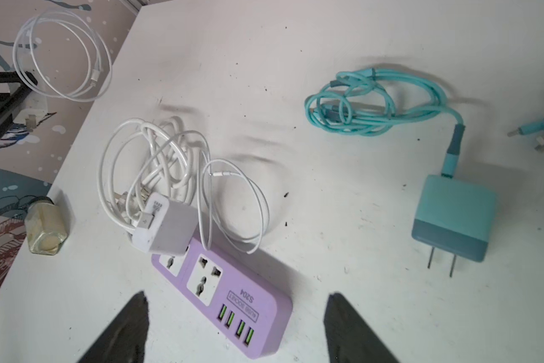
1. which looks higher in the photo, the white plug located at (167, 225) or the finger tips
The white plug located at (167, 225) is higher in the photo.
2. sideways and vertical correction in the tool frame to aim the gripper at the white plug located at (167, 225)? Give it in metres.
The in-plane displacement from the gripper axis to the white plug located at (167, 225) amounts to 0.068 m left and 0.096 m down.
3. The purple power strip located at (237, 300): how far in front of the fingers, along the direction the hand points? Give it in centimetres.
Around 10.4 cm forward.
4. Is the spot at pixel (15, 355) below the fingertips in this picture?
Yes.
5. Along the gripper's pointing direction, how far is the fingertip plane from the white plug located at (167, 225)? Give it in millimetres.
Around 148 mm forward.
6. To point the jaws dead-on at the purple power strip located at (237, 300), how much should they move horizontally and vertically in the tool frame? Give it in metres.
The in-plane displacement from the gripper axis to the purple power strip located at (237, 300) amounts to 0.001 m left and 0.137 m down.
